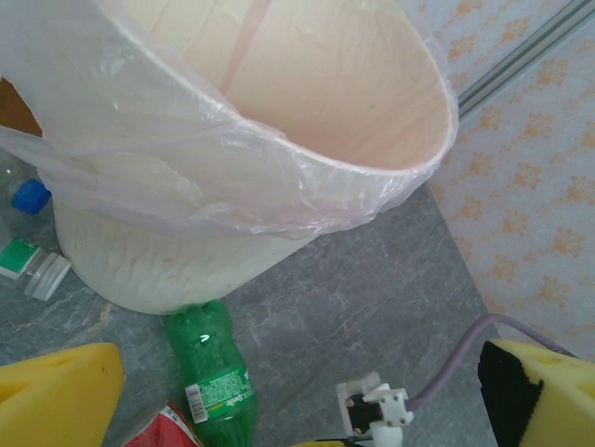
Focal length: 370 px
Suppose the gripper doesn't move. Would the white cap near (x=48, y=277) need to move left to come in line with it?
no
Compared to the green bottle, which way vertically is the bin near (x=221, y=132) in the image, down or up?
up
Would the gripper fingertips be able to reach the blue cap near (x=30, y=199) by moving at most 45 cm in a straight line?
yes
